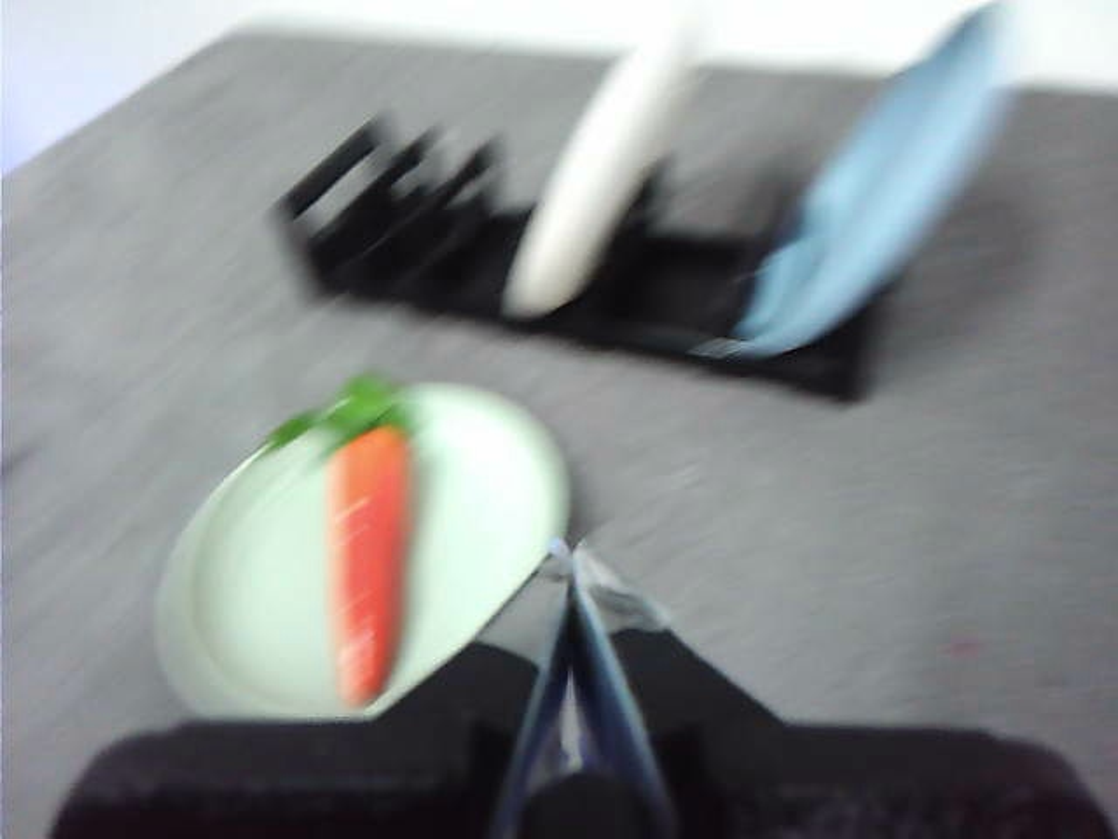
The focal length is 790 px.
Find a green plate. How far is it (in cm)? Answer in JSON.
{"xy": [241, 621], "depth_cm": 40.8}
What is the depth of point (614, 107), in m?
0.37
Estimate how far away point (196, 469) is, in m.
0.49
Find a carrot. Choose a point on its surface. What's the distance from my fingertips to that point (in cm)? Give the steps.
Where the fingertips would meet: at (572, 569), depth ≈ 13.4 cm
Carrot: at (367, 471), depth ≈ 41.8 cm
Ahead = object depth - fingertip depth = 41.8 - 13.4 = 28.4 cm
Right of the fingertips ≈ -10.9 cm
Down from the fingertips ≈ 0.3 cm
Total distance = √(ahead² + right² + down²) = √(28.4² + (-10.9)² + 0.3²) = 30.4 cm
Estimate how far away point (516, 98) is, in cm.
75.3
